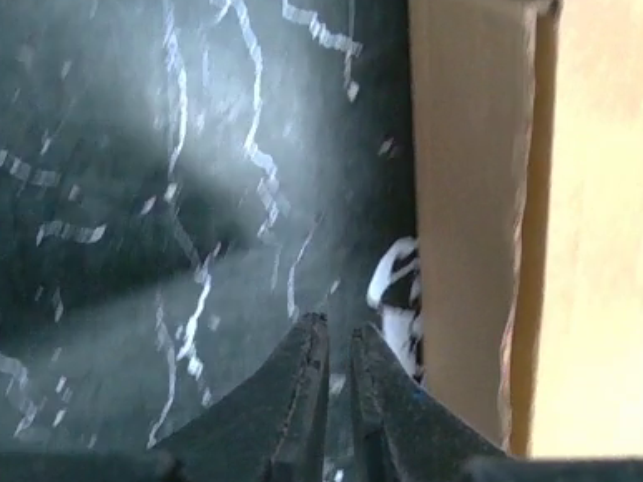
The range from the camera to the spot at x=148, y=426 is 180mm.
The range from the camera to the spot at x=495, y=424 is 175mm.
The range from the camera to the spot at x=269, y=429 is 87mm.
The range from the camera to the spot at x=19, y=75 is 135mm.
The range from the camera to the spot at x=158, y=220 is 159mm.
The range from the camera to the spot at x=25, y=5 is 130mm.
